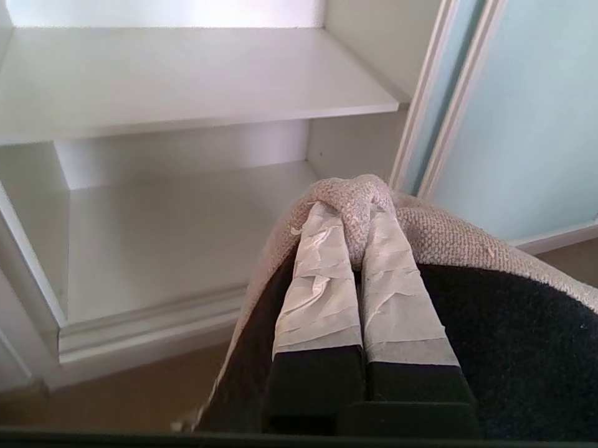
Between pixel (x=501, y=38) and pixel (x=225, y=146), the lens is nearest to pixel (x=501, y=38).
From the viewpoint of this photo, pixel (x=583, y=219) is 121 cm away.
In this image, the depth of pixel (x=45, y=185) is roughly 87 cm.
